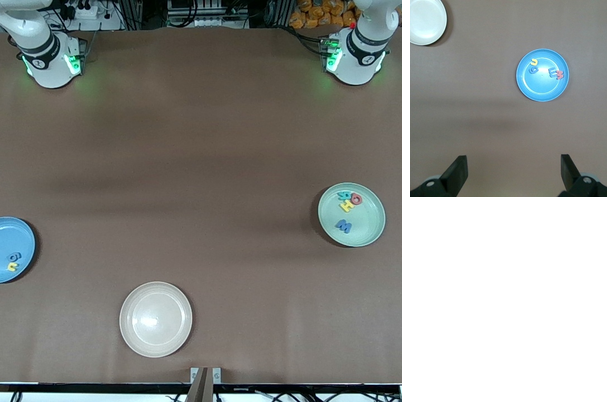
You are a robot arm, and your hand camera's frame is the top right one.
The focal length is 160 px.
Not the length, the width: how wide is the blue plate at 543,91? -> about 200 millimetres
